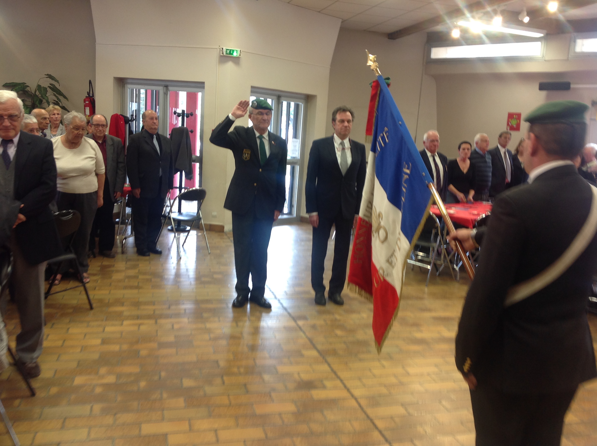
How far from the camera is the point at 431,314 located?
174 inches

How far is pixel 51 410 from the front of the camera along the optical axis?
250cm

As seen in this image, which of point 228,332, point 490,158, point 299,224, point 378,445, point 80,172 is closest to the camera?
point 378,445

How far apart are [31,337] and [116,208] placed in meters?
4.84

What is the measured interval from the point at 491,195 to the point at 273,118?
3.78 metres

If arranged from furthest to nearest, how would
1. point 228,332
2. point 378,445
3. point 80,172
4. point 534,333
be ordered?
point 80,172 → point 228,332 → point 378,445 → point 534,333

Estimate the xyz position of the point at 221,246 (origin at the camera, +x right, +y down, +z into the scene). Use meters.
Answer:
(-1.09, 0.33, 6.62)

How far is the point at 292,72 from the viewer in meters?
7.86

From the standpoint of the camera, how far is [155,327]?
3705mm

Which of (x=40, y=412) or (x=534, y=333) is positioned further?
(x=40, y=412)

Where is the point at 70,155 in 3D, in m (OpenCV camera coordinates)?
(-2.10, -0.62, 4.34)

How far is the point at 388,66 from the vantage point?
9352 mm

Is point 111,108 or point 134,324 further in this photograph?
point 111,108

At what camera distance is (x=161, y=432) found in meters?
2.38

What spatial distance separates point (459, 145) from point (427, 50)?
13.0 ft

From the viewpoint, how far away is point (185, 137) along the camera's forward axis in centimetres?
708

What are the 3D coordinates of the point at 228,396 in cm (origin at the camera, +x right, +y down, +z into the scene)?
(-41, 102, 276)

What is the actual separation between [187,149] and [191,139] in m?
0.76

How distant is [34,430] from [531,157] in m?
2.54

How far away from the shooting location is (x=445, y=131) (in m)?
9.98

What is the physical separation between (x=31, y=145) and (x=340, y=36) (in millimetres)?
7316

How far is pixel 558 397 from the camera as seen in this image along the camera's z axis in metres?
1.50

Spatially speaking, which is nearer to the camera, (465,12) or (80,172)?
(80,172)
